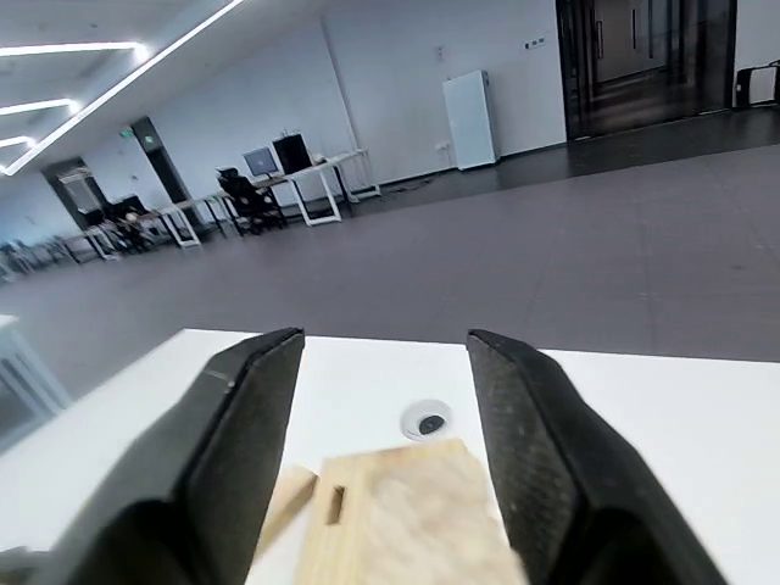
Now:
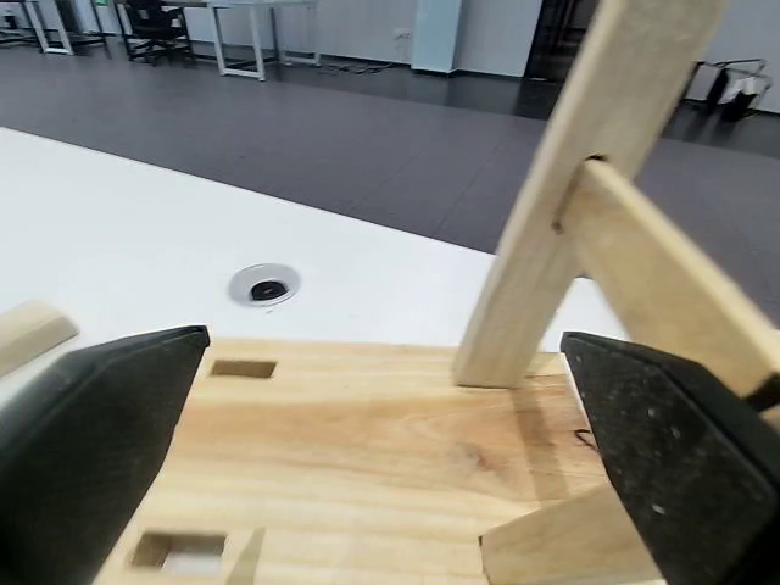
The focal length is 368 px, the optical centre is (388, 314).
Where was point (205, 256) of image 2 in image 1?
[372, 403]
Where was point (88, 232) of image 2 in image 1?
hidden
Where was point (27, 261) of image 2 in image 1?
hidden
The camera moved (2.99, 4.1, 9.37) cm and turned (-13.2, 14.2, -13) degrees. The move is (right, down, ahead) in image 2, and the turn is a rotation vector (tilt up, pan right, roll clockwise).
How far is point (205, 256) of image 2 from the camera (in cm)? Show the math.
In image 1: (372, 403)
Lens distortion: small
With the camera's turn undone = (372, 403) rotated by (13.2, -14.2, 13) degrees = (269, 302)
Shift in x = 269 - 205 = 64 px
Pixels from centre = 269 - 388 = -119 px
Depth = (focal length * move right - pixels from centre * move ahead) / shift = (368 * 2.99 - (-119) * 9.37) / 64 = (1100.32 - (-1115.03)) / 64 = 2215.35 / 64 = 34.6 cm
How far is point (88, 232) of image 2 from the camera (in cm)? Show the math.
In image 1: hidden, so can't triangulate
Estimated depth: about 37.5 cm
